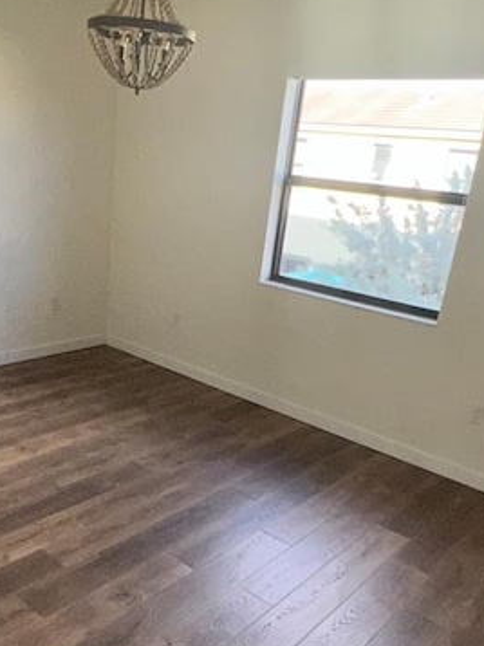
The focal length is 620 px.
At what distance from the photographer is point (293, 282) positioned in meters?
4.23

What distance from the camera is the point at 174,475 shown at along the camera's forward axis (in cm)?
321

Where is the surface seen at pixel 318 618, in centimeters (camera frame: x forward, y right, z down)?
(230, 29, 116)

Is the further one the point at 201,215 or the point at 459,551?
the point at 201,215

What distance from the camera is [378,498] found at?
3250 millimetres

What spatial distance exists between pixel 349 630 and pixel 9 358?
3275 millimetres

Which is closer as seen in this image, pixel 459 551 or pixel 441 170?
pixel 459 551

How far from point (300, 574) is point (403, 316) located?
1.73 m

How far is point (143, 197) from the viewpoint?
4799mm

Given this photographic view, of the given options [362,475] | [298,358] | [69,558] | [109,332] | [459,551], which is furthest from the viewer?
[109,332]

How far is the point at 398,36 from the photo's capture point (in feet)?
11.8

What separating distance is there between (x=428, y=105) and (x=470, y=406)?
1.66 meters

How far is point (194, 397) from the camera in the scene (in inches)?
169

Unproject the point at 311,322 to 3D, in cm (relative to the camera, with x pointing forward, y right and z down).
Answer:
(404, 42, 3)

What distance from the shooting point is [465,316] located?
11.5 feet

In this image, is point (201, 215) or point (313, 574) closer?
point (313, 574)

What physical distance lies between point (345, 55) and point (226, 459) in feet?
7.82

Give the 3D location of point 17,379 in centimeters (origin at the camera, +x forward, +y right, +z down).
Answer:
(425, -160, 43)

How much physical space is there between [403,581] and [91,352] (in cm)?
320

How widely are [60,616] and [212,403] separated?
7.35 feet

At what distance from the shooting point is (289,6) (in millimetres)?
3948

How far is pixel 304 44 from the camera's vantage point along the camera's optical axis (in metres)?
3.92

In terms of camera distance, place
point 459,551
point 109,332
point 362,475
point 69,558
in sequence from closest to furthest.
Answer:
point 69,558 < point 459,551 < point 362,475 < point 109,332
